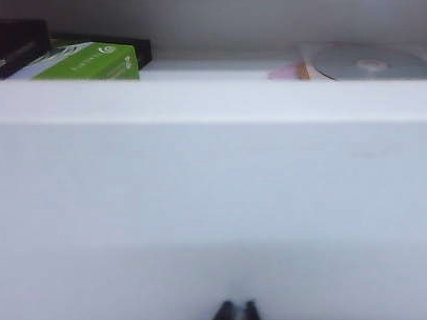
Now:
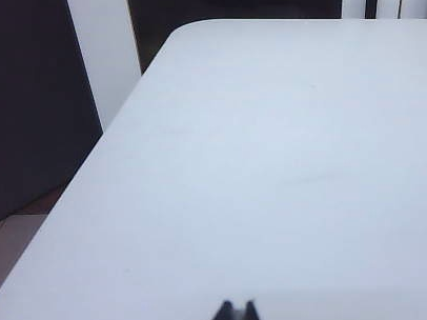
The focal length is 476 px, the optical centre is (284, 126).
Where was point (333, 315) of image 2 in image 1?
out of view
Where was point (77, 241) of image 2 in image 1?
out of view
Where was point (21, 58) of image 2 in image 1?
out of view
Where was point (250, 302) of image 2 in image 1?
moved
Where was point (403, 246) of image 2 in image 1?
out of view
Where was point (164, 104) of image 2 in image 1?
out of view
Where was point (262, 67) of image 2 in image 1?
out of view
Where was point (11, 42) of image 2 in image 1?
out of view
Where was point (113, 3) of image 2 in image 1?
out of view
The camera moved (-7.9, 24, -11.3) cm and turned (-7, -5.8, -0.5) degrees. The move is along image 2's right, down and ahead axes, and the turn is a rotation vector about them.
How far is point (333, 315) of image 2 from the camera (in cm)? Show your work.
Same point in image 1: out of view, so can't triangulate
Depth by eye ≈ 21.8 cm
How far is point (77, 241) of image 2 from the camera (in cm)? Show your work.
Same point in image 1: out of view, so can't triangulate
Depth by eye ≈ 26.0 cm
